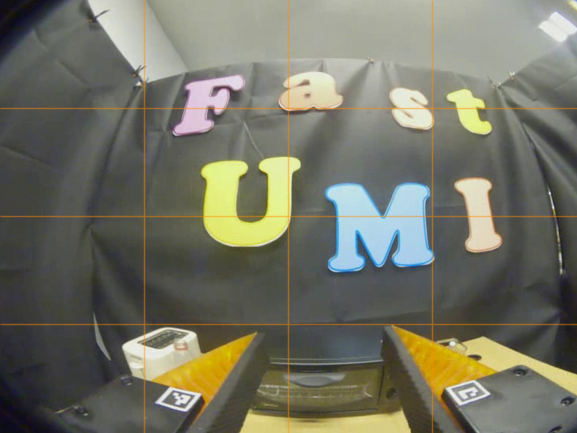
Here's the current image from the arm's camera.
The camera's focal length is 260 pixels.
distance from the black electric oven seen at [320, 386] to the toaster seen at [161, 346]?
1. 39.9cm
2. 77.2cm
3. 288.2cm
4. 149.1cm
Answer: 1.
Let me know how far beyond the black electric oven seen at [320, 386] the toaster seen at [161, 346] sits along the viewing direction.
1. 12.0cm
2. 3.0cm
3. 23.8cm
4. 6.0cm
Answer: 1.
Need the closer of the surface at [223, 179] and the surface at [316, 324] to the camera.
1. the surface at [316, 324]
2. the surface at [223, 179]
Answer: 1.
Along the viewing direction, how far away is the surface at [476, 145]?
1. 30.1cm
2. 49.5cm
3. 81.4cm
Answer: 3.
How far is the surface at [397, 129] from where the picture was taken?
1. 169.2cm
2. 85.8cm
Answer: 2.
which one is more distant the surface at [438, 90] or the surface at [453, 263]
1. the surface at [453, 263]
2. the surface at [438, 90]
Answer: 2.
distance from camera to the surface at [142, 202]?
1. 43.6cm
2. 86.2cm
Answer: 2.
